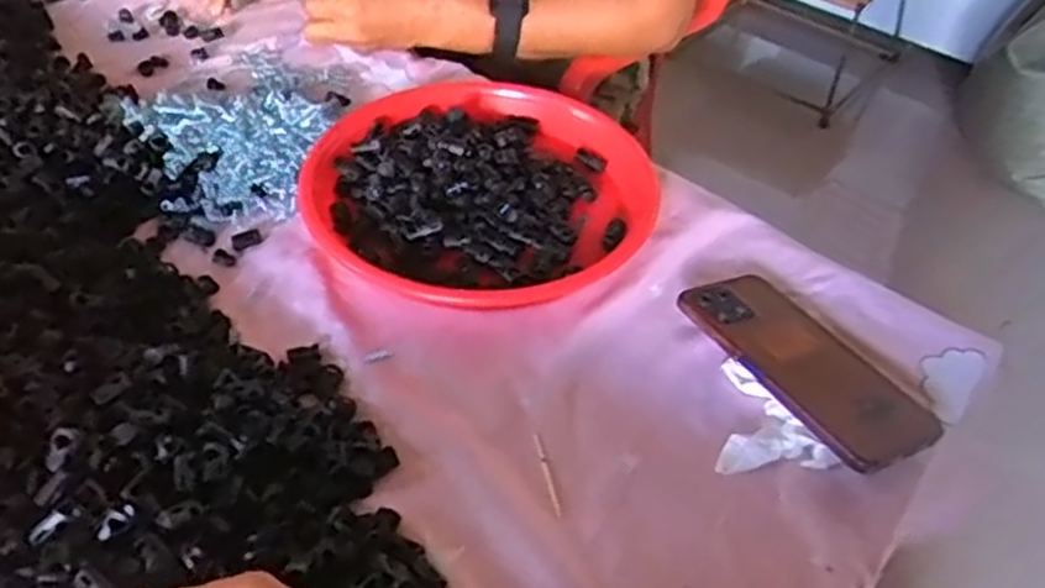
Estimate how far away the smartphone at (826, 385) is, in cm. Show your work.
Opposite edges: (700, 287), (911, 455)
Real size across the view: about 16.8 cm
Size in the image = sqrt((911 - 700)^2 + (455 - 287)^2) = 270 px
Focal length: about 820 px
Distance from the camera = focal length * real size / size in the image = 820 * 16.8 / 270 = 51.0 cm
